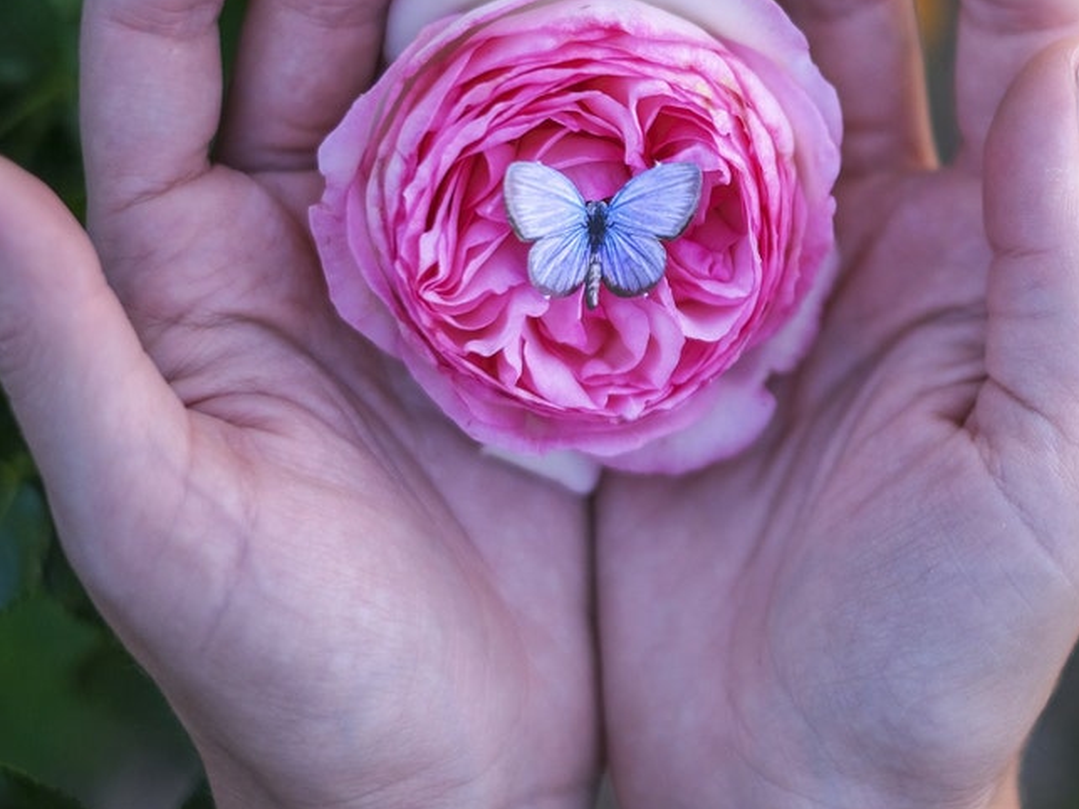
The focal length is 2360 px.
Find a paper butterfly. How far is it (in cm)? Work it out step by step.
Pixel: (599, 227)
Edge pixels: (516, 234), (692, 215)
Span in pixels = sqrt((692 - 516)**2 + (234 - 215)**2) = 177 px
Actual span ~ 2.6 cm
Distance from the camera = focal length * actual span / span in pixels = 2360 * 2.6 / 177 = 34.7 cm
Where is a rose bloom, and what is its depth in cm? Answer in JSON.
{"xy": [598, 111], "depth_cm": 34.6}
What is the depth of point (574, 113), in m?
0.347
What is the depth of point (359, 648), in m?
0.347
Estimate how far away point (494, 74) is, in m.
0.340
